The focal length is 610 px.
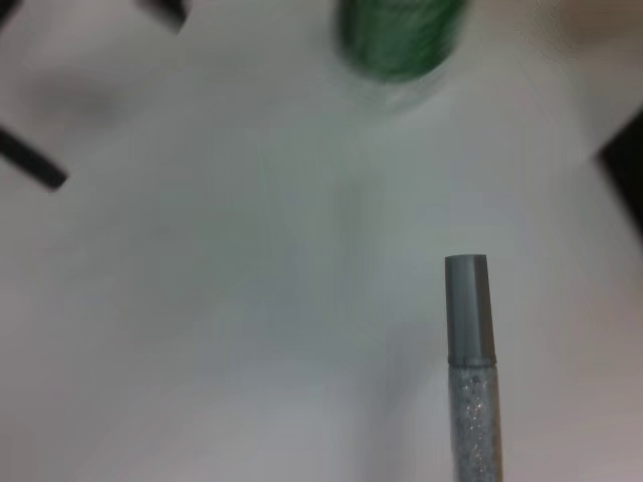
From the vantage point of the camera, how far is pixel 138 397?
0.901 feet

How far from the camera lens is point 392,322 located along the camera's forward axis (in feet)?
0.927

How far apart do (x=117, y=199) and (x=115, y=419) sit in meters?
0.104

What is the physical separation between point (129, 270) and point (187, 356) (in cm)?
5.1

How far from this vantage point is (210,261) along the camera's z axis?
0.956ft

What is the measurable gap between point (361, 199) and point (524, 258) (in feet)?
0.272

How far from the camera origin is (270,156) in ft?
1.005

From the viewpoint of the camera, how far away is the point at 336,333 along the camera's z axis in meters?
0.281

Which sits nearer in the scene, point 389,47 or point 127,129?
point 389,47

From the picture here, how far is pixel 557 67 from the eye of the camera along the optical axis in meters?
0.318

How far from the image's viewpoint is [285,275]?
289 millimetres

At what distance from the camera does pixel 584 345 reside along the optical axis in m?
0.279

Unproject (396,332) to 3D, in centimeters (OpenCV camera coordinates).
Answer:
(3.1, 4.2, 28.1)

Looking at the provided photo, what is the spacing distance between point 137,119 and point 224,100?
4.5 centimetres

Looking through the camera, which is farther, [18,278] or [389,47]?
[18,278]

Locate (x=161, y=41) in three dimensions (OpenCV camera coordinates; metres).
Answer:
(-0.088, -0.106, 0.324)

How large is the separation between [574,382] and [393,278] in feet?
0.302

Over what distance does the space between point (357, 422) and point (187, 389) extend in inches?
3.06

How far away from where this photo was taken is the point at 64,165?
0.306 meters

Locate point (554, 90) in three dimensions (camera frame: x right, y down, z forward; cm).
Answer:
(11.6, -7.8, 31.4)
